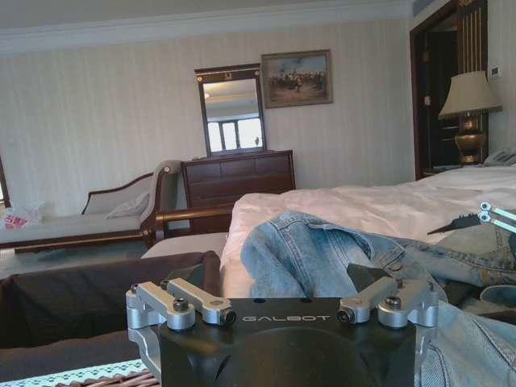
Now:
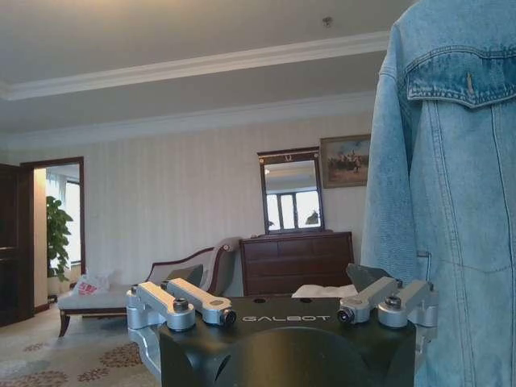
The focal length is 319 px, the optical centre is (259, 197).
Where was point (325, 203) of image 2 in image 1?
[266, 123]
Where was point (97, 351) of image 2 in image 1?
hidden
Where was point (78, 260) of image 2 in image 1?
[0, 194]
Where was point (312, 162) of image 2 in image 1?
[253, 81]
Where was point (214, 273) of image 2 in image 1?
[157, 197]
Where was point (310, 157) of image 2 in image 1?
[251, 75]
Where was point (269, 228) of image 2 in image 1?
[211, 150]
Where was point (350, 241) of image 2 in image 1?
[291, 158]
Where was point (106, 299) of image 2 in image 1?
[40, 230]
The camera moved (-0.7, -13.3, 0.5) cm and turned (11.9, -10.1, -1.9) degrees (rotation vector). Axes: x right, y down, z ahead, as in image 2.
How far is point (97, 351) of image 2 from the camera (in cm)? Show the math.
In image 1: hidden, so can't triangulate
Estimated depth ≈ 266.0 cm
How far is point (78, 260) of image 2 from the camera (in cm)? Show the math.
In image 1: (0, 194)
Lens distortion: small
Without the rotation = (0, 194) rotated by (-11.9, 10.1, 1.9) degrees = (78, 251)
Shift in y = 251 - 260 = -9 px, too small to triangulate
Estimated depth ≈ 433.1 cm
